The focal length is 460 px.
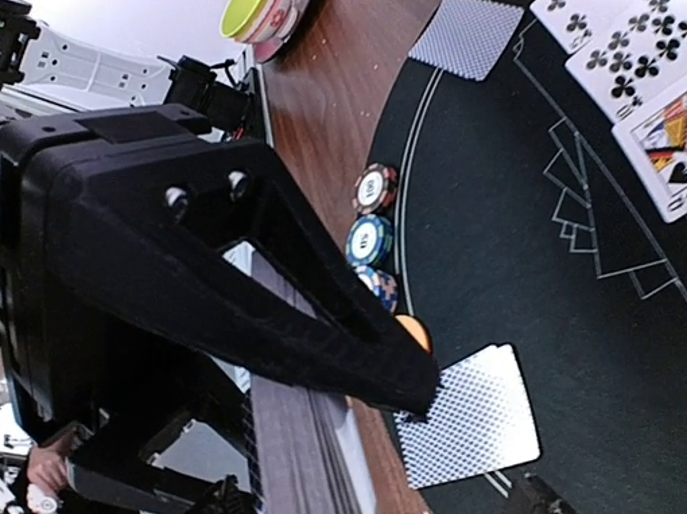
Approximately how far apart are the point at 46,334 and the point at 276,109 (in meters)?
0.510

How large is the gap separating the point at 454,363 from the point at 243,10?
0.570m

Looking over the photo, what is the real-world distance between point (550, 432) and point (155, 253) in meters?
0.198

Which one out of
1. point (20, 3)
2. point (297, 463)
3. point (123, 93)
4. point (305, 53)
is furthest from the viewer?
point (305, 53)

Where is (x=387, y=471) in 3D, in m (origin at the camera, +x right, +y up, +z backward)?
(0.027, -0.139, -0.273)

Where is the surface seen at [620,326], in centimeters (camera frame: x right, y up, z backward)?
(12.5, -3.2, -18.0)

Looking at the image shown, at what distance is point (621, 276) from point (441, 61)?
0.216 m

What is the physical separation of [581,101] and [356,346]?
0.212 m

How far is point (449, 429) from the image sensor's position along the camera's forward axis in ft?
0.792

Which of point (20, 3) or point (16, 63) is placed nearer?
point (20, 3)

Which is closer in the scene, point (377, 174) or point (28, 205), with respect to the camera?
point (28, 205)

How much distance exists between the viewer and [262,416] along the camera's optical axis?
0.076 meters

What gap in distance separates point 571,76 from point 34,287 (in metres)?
0.268

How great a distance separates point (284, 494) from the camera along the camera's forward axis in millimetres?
66

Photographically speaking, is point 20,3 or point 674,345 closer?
point 674,345

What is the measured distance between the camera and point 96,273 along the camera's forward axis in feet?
0.239

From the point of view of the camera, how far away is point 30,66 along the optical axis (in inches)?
13.69

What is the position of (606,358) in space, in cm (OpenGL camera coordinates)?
(12.0, -4.7, -18.1)

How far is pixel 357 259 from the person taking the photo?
32.7 cm

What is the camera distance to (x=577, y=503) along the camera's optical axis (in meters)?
0.171

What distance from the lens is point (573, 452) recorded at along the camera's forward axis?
181 mm

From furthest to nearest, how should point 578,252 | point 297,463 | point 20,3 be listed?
point 20,3, point 578,252, point 297,463

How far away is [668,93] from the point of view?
0.177m
